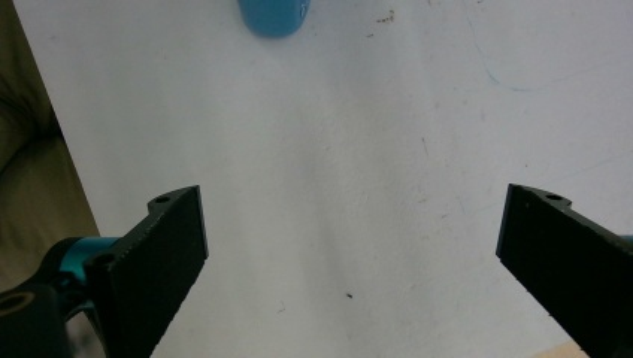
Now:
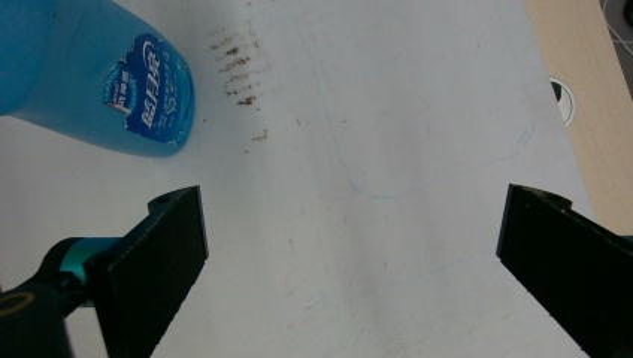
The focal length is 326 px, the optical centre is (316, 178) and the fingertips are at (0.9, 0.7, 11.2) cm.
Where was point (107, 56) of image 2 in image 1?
out of view
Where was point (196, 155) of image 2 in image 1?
[313, 39]
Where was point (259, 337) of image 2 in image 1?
[390, 250]
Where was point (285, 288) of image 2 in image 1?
[419, 194]
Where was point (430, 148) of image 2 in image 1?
[575, 33]
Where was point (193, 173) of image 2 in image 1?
[309, 62]
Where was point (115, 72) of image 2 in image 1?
out of view
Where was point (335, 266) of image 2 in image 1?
[472, 168]
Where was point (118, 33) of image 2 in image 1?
out of view
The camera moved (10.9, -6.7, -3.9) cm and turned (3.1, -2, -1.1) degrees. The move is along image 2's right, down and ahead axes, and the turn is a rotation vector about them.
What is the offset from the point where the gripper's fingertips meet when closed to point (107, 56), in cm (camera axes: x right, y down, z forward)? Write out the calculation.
In image 1: out of view, so can't triangulate
Depth ≈ 15.7 cm
Right of the camera ≈ -10.2 cm
Down from the camera ≈ -6.0 cm
From the fingertips = (right, down, depth) - fingertips = (-10.2, -6.0, 15.7) - (0.9, 0.7, 11.2) = (-11.1, -6.7, 4.5) cm
Would closing now pinch that exact spot? no
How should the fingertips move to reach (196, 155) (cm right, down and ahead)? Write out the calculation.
In image 1: (313, 39)
Lens distortion: small
Corrected for the turn = (313, 39) rotated by (-3.1, 2, 1.1) degrees = (327, 59)
Shift in x = 327 - 196 = 131 px
Pixels from centre = 327 - 316 = 11 px
Depth = (focal length × move right - pixels from centre × move ahead) / shift = (326 × 10.9 - 11 × (-3.9)) / 131 = (3553.4 - (-42.9)) / 131 = 3596.3 / 131 = 27.5 cm
Right of the camera = (x - centre x) × depth / focal length = (196 - 316) × 27.5 / 326 = -10.1 cm
Down from the camera = (y - centre y) × depth / focal length = (155 - 178) × 27.5 / 326 = -1.9 cm
From the fingertips = (right, down, depth) - fingertips = (-10.1, -1.9, 27.5) - (0.9, 0.7, 11.2) = (-11.0, -2.6, 16.3) cm
Would closing now pinch that exact spot? no
